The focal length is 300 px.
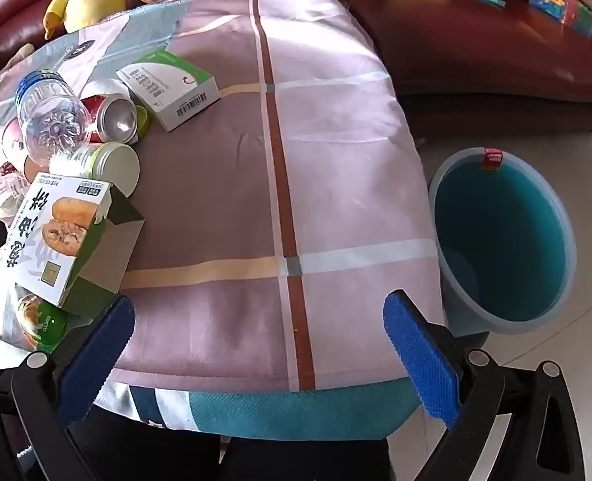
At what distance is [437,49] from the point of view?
512mm

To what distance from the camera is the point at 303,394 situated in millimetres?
178

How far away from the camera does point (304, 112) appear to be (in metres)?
0.28

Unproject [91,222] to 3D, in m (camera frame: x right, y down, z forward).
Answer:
(-0.134, -0.009, 0.168)

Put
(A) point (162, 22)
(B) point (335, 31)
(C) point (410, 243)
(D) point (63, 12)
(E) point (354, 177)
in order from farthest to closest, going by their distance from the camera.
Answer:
(D) point (63, 12) > (A) point (162, 22) > (B) point (335, 31) > (E) point (354, 177) > (C) point (410, 243)

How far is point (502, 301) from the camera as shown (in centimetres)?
40.3

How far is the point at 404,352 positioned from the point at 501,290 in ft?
1.48

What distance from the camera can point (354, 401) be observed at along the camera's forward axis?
178 mm

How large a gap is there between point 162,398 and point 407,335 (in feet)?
0.58

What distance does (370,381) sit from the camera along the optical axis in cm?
17.8

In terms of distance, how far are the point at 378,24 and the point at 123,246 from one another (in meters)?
0.65

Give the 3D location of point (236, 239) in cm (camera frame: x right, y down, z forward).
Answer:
(-4.4, 0.0, 22.6)

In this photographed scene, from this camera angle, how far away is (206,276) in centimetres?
21.4

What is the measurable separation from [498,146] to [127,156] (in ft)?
3.66

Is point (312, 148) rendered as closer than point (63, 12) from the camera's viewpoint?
Yes

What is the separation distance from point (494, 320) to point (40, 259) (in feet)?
1.28

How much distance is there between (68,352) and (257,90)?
0.31 m

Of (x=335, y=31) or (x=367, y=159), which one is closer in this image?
(x=367, y=159)

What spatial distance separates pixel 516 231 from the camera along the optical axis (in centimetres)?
37.6

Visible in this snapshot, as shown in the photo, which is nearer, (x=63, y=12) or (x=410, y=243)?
(x=410, y=243)

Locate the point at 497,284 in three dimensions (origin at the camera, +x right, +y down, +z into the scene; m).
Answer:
(0.346, 0.082, 0.431)

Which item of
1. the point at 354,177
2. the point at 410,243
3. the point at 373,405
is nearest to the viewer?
the point at 373,405

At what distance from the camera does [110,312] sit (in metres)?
0.09
